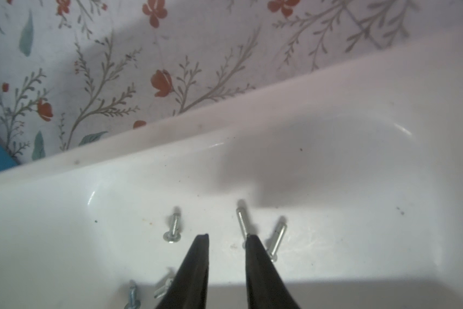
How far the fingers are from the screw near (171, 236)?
Approximately 0.056 metres.
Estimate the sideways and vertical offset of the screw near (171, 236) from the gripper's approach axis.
Left 0.040 metres / down 0.028 metres.
